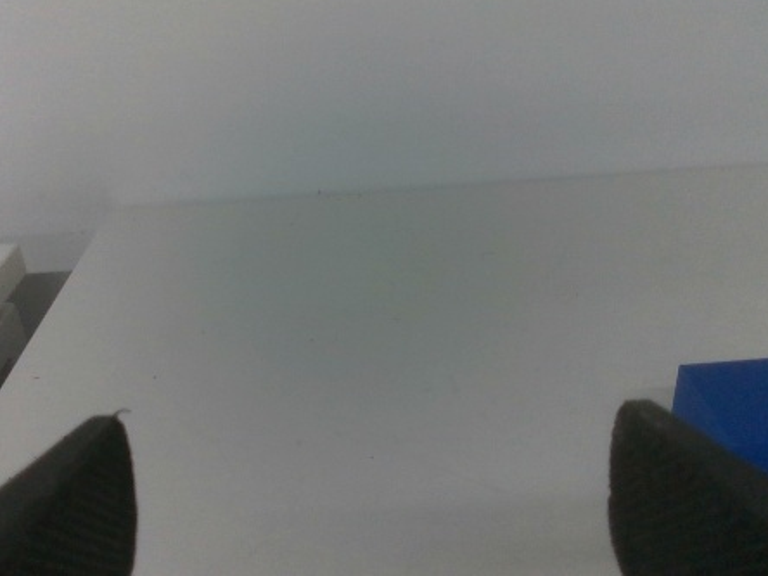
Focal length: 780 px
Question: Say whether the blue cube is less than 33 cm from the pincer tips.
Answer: yes

